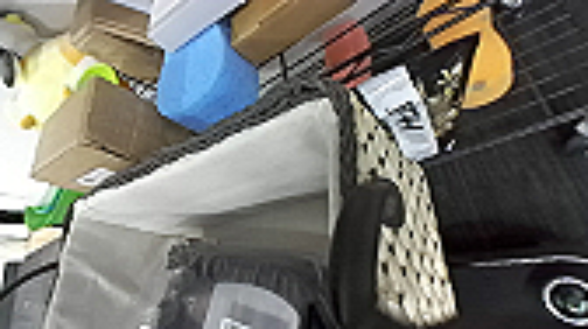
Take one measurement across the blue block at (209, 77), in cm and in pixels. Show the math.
Real size ≈ 11.3 cm
Edge pixels: (158, 109), (239, 59)
Size in the image = √((239 - 158)² + (109 - 59)²) = 95 px
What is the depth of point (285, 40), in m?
0.34
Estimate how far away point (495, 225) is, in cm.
60.9
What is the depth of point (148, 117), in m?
0.38
